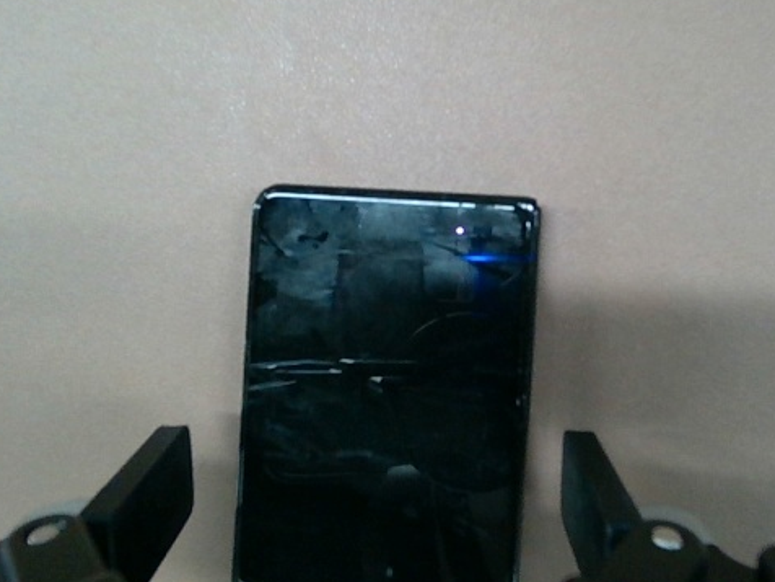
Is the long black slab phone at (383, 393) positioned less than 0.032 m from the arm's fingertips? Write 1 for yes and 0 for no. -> 1
